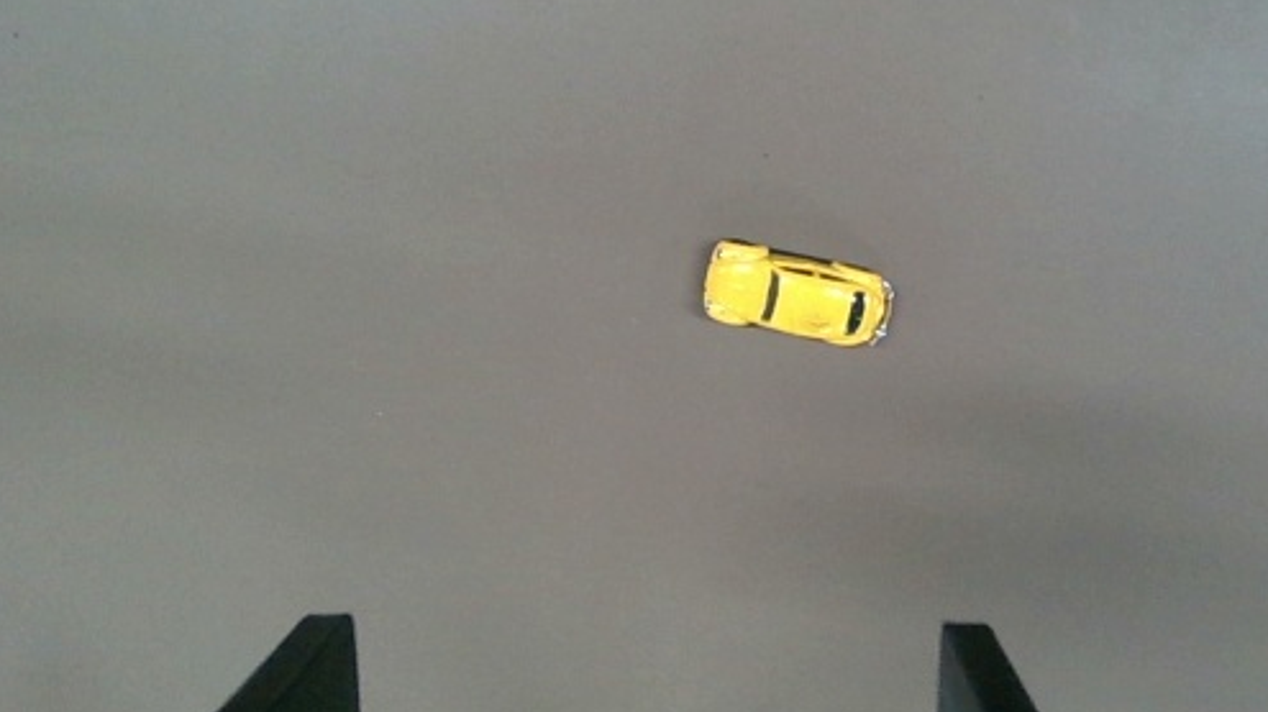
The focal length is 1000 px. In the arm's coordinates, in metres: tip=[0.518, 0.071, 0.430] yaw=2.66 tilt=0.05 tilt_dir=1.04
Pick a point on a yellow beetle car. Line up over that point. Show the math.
Yellow beetle car: pixel (797, 293)
Going straight down, the gripper lands at: (699, 257)
Gap right in the picture ≈ 0.056 m
Gap up in the picture ≈ -0.016 m
Picture right, in the arm's axes = (cos(yaw), sin(yaw)) = (cos(2.66), sin(2.66)) = (-0.886, 0.463)
Picture up, in the arm's axes = (-sin(yaw), cos(yaw)) = (-0.463, -0.886)
Move = gap right × picture right + gap up × picture up = 0.056 × (-0.886, 0.463) + (-0.016) × (-0.463, -0.886) = (-0.042, 0.040) m
Goal = tip + move = (0.518, 0.071) + (-0.042, 0.040) = (0.476, 0.111) m
Length of the move = √((-0.042)² + 0.040²) = 0.058 m
Already lined up (within 0.02 m)? 0.058 ≥ 0.02, so no
